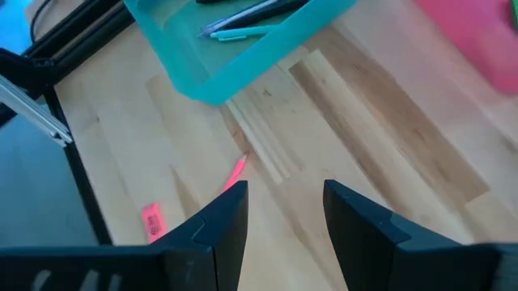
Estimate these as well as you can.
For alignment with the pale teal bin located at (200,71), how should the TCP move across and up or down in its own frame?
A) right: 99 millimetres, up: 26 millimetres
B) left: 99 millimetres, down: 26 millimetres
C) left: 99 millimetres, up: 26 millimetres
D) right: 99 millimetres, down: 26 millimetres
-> C
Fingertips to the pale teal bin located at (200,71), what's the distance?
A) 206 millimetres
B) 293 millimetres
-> B
